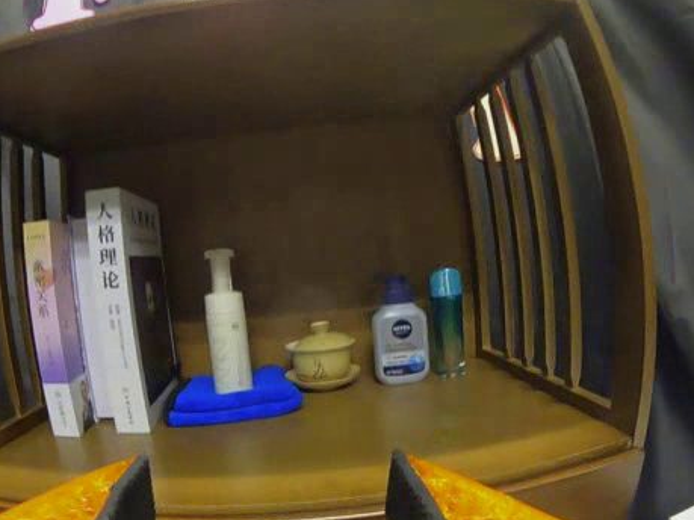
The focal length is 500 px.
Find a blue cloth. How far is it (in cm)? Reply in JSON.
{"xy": [200, 408], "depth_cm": 46.3}
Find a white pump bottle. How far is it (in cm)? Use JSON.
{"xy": [227, 333], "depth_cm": 52.4}
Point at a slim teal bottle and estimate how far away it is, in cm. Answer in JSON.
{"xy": [449, 321], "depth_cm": 53.2}
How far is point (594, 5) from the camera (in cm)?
100.8
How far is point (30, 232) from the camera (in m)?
0.428
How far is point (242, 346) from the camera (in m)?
0.527
